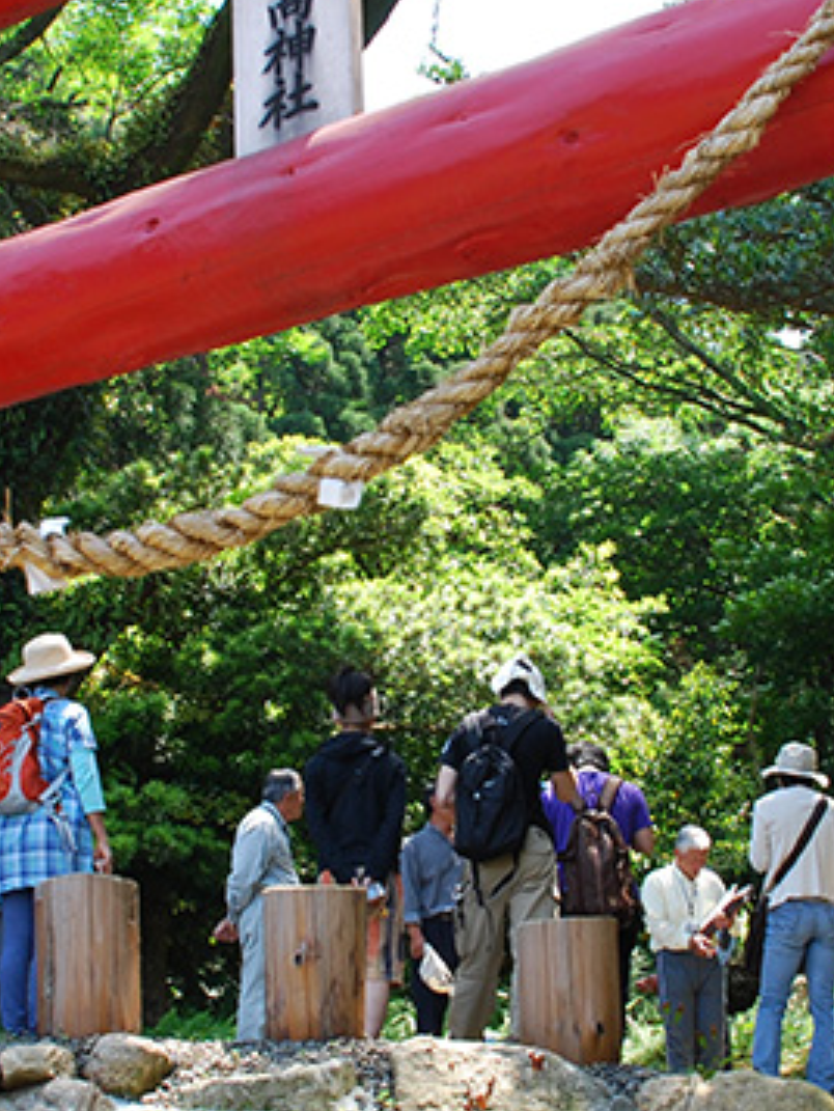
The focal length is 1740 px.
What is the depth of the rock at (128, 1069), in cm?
614.5
